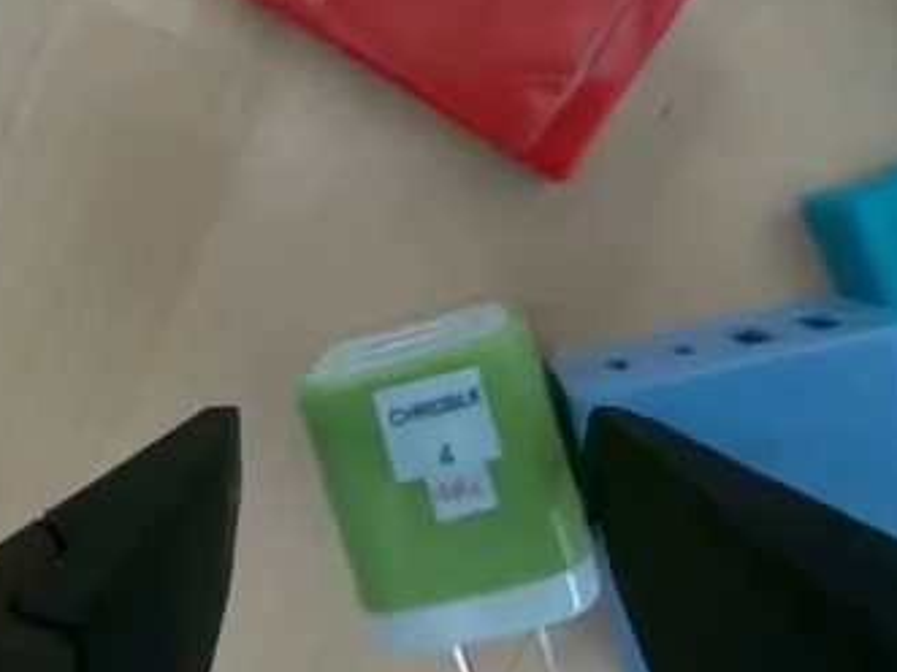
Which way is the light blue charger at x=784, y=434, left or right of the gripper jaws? Right
